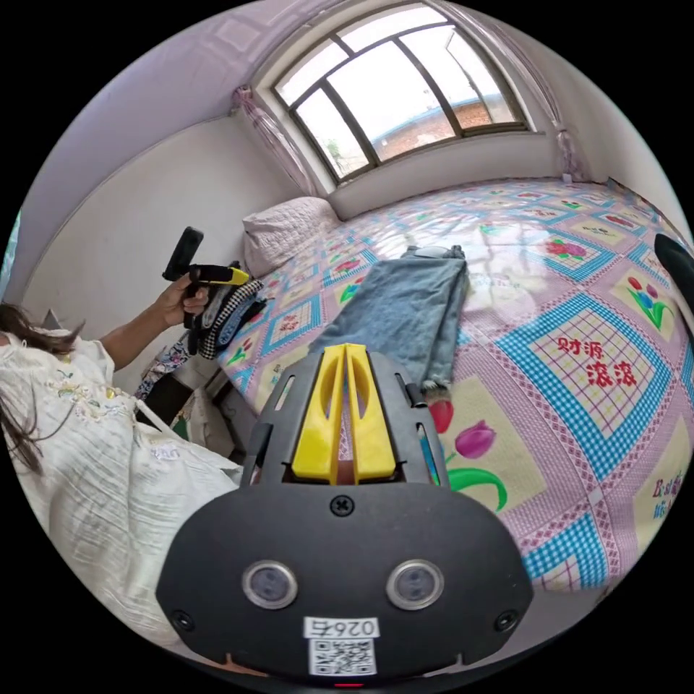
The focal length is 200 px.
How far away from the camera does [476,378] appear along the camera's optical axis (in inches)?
9.87

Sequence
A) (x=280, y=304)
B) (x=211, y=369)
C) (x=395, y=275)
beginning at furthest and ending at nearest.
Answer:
(x=211, y=369), (x=280, y=304), (x=395, y=275)

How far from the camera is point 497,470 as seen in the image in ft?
0.550

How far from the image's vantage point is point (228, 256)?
161.9 cm

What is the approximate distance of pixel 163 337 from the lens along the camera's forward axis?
4.774 feet

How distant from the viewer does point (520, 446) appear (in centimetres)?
16.9

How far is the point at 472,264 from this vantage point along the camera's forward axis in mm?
422

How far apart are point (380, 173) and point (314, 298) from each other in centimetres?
151.9

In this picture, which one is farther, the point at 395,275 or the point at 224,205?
the point at 224,205

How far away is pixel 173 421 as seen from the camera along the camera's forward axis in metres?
1.505

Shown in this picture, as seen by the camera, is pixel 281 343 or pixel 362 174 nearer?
pixel 281 343

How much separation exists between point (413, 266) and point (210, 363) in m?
2.075

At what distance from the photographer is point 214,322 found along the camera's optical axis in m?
0.847

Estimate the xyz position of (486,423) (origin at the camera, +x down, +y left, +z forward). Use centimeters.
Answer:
(8.2, -16.8, 20.8)

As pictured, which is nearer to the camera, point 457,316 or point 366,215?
point 457,316

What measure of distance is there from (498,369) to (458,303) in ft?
0.480

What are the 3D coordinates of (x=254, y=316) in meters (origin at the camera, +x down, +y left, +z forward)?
(-0.196, 0.471, 0.961)

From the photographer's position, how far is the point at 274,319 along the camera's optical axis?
0.781 meters

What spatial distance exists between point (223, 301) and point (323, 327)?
661 mm

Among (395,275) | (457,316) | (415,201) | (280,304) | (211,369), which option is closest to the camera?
(457,316)

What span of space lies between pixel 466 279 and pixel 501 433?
1.123 ft

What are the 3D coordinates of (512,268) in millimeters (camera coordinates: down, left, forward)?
(-194, -368, 350)

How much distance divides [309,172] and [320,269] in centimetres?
145.3
